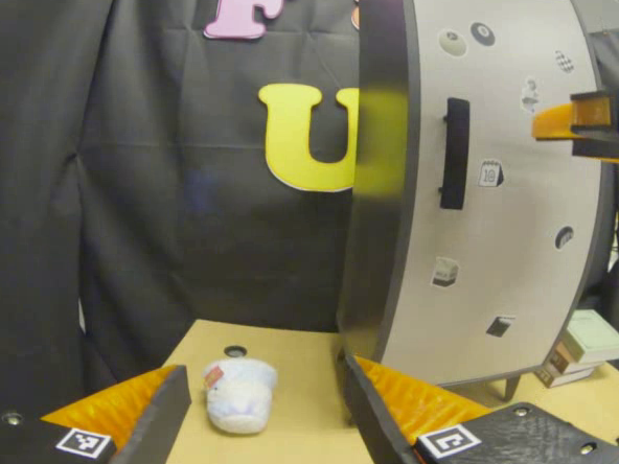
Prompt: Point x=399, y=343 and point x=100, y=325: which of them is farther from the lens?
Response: point x=100, y=325

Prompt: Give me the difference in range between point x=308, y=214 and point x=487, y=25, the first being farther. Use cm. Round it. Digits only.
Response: 60

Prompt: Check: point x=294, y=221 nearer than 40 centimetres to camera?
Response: no

